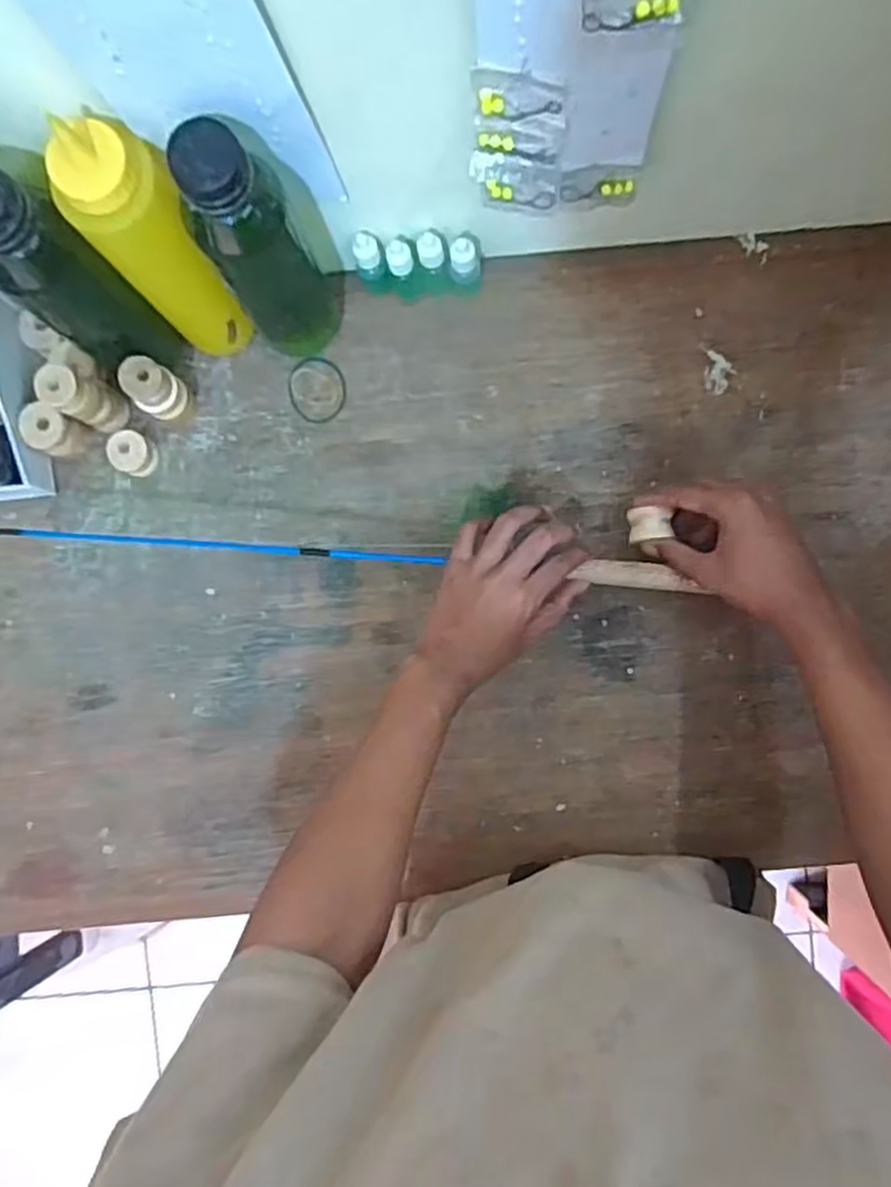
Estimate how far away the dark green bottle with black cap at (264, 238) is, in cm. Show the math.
Endpoints: (185, 120), (322, 355)
Real size ~ 17.8 cm
Size in the image = sqrt((322 - 185)**2 + (355 - 120)**2) = 272 px
Focal length ~ 750 px
Depth = focal length * real size / size in the image = 750 * 17.8 / 272 = 49.1 cm
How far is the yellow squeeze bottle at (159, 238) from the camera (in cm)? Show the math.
Endpoints: (48, 126), (254, 333)
Real size ~ 19.2 cm
Size in the image = sqrt((254 - 48)**2 + (333 - 126)**2) = 292 px
Depth = focal length * real size / size in the image = 750 * 19.2 / 292 = 49.3 cm
